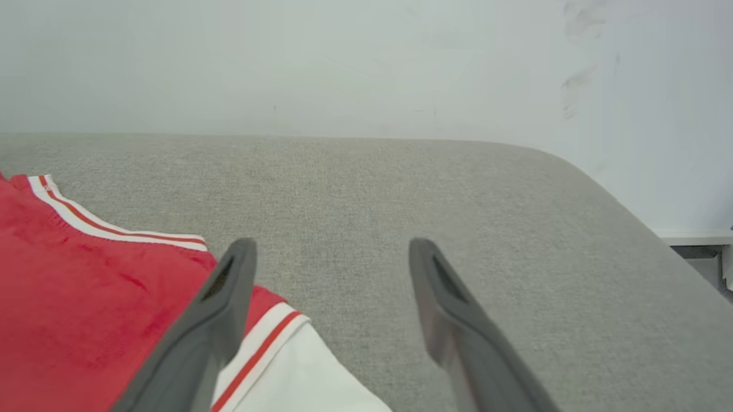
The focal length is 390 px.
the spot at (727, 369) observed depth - 227 mm
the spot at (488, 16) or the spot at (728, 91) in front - the spot at (488, 16)
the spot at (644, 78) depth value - 618 mm
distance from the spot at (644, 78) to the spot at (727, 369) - 527 mm
